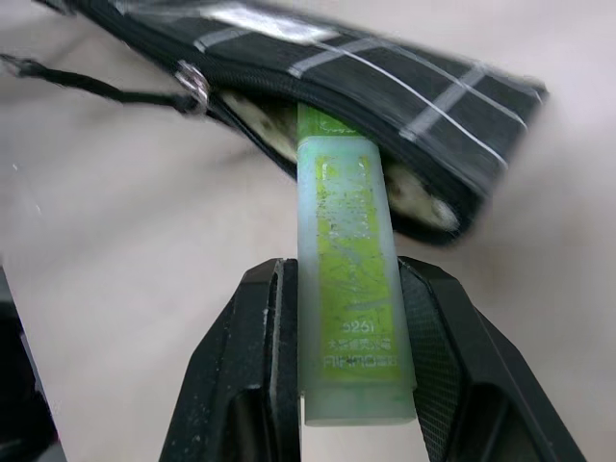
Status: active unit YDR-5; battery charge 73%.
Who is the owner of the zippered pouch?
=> The photo does not show who owns the pouch.
how much deeper in the frame is the spot at pixel (279, 16) than the spot at pixel (431, 55)
=> 0.024 m
What's the straight distance from the spot at pixel (249, 19) over to the light-green highlighter located at (342, 192)?
=> 0.112 m
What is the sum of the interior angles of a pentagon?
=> 540 degrees.
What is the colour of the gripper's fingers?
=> They are black.
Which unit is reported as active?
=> Unit YDR-5.
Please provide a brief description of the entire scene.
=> A gripper with two black fingers is positioned around a flat, pale green plastic item bearing a lime-green label. The item extends from an open, dark zippered pouch with a pattern of light lines. The pouch lies over a pale, plain surface, and a dark shape is partly visible at the lower left edge.
Please report the distance between the lens and the light-green highlighter located at (342, 192).
=> 0.104 m
